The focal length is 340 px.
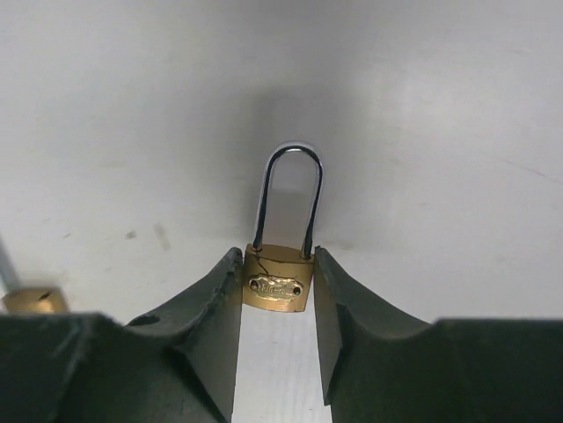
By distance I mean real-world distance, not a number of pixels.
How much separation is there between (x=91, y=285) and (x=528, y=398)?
0.202 m

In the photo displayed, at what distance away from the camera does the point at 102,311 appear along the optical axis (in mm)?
193

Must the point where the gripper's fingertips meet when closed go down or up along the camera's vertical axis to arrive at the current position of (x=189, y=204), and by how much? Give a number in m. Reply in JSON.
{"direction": "up", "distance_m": 0.022}

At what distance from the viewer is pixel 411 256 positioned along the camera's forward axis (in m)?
0.159

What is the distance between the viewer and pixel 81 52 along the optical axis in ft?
0.444

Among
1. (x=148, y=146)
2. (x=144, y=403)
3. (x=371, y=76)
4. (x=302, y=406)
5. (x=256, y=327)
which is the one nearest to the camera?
(x=144, y=403)

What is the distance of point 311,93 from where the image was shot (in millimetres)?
134

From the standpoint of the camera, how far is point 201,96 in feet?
0.453

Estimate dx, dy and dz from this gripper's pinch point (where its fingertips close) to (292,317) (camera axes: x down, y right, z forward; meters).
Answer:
(0.037, 0.007, 0.032)

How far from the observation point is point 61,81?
14.1 cm

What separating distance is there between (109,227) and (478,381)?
0.173 metres

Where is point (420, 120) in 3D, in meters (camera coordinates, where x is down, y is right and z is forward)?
(-0.037, 0.054, 0.134)

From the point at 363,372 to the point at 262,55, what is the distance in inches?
4.49

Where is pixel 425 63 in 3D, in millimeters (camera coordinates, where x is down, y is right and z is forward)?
(-56, 53, 125)

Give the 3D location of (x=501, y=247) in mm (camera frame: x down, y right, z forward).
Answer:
(15, 99, 153)

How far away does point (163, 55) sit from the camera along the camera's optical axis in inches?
5.23

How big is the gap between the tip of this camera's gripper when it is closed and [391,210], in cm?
5.3

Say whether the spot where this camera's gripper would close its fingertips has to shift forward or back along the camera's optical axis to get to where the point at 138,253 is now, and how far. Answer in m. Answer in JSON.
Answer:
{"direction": "forward", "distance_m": 0.024}

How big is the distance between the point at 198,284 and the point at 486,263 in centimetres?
13.2

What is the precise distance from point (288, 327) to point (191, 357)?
13.1 cm

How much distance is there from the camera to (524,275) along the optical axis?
0.517 feet

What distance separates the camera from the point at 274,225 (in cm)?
15.9

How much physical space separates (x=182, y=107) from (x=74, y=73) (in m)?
0.046

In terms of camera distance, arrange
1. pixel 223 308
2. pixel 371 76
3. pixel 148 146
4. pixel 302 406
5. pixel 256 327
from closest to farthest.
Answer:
pixel 223 308 → pixel 371 76 → pixel 148 146 → pixel 256 327 → pixel 302 406

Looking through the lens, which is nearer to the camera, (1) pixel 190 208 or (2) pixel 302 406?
(1) pixel 190 208

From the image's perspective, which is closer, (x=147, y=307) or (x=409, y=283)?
(x=409, y=283)
